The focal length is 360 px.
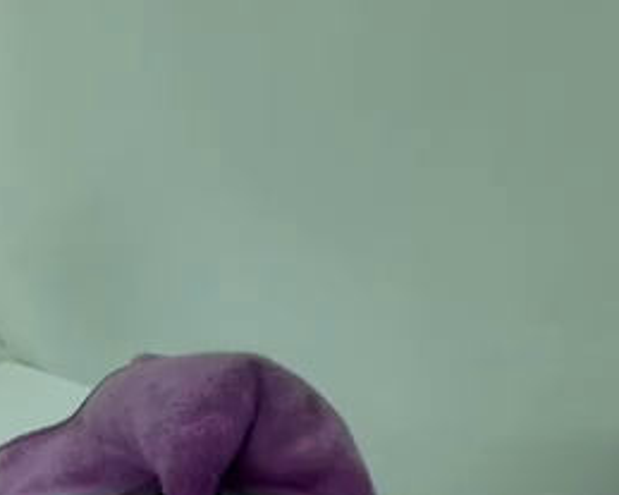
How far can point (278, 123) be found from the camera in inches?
12.96

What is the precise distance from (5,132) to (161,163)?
40.9 centimetres

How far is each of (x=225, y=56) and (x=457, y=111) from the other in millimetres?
203

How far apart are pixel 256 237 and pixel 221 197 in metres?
0.06

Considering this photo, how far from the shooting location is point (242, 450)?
0.10 meters

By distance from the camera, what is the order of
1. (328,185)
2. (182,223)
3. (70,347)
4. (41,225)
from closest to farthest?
(328,185), (182,223), (41,225), (70,347)

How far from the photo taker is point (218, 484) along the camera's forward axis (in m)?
0.09

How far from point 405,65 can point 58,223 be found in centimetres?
59.6

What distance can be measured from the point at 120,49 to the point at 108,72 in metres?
0.04

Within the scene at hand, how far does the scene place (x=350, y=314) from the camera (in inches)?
14.74

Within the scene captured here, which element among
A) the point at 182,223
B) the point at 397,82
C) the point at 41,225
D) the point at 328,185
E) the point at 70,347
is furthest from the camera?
the point at 70,347

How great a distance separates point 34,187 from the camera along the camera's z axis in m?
0.54

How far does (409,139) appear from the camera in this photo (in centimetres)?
29.2

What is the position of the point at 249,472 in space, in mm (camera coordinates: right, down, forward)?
(-14, 68, 96)

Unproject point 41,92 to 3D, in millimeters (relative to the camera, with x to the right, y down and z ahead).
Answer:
(-383, -258, 435)

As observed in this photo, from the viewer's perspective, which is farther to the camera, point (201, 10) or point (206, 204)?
point (206, 204)

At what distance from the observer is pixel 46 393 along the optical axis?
23.6cm

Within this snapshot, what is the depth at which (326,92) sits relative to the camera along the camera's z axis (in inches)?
11.89

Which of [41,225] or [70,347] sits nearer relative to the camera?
[41,225]

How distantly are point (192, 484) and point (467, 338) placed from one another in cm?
30.1

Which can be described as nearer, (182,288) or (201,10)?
(201,10)

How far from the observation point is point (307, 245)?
0.37 m

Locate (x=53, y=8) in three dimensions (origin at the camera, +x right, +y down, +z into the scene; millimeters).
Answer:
(-307, -340, 364)
